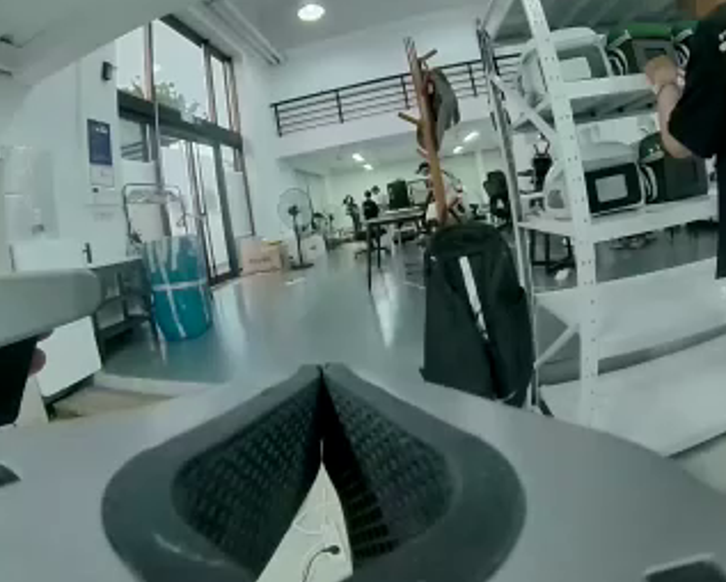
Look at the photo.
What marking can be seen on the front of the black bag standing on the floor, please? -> A pale, light-coloured stripe
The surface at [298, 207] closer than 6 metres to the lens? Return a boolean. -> True
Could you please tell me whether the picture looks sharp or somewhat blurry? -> Somewhat blurry
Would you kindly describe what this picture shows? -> It shows a bright indoor workspace seen past a dark gripper, with a black bag and a wooden coat stand near white metal shelves, a blue-green bin by the tall windows, and desks in the background.
